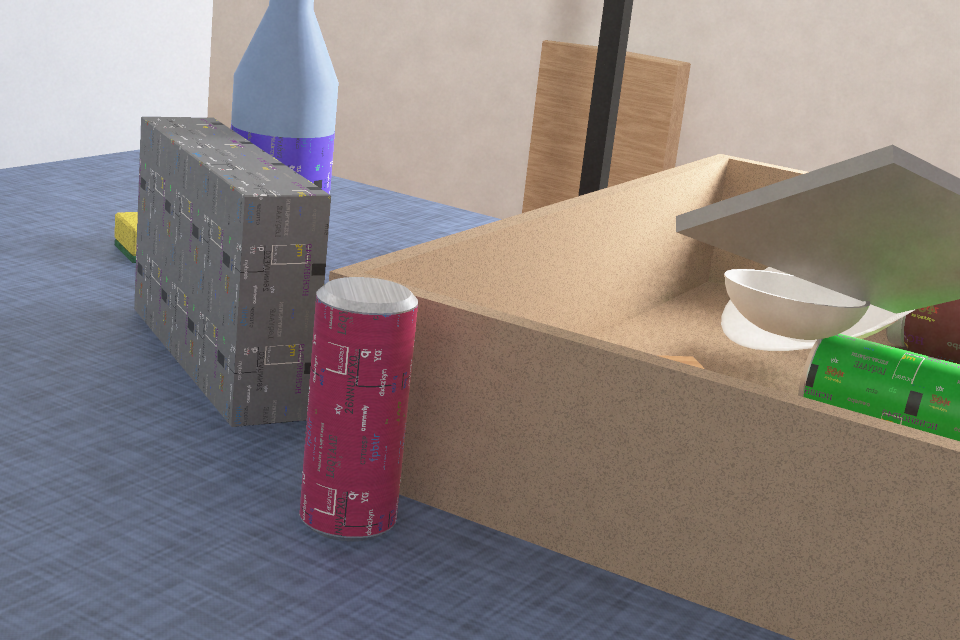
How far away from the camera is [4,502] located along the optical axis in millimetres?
760

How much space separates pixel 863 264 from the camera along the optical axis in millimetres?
898

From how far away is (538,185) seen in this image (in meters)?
4.034

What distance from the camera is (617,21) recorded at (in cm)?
343.6

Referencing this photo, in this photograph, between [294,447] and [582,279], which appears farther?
[582,279]

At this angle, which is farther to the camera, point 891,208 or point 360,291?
point 891,208

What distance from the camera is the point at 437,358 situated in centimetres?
78.9

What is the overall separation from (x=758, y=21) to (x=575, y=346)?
329.8cm

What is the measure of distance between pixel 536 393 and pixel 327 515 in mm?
128

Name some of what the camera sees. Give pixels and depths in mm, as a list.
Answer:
- bowl [792,311]: 930 mm
- tray [850,229]: 839 mm

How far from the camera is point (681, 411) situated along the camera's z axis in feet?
2.355

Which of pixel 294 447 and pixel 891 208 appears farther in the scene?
pixel 294 447

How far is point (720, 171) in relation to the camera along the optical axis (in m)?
1.287

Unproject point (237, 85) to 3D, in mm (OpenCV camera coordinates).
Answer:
(-174, -168, 1022)

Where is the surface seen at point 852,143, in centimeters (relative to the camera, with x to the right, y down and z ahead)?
(102.7, -48.7, 392.6)

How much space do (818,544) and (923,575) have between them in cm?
5.1

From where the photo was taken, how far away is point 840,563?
2.266 ft

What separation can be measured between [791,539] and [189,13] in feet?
3.756
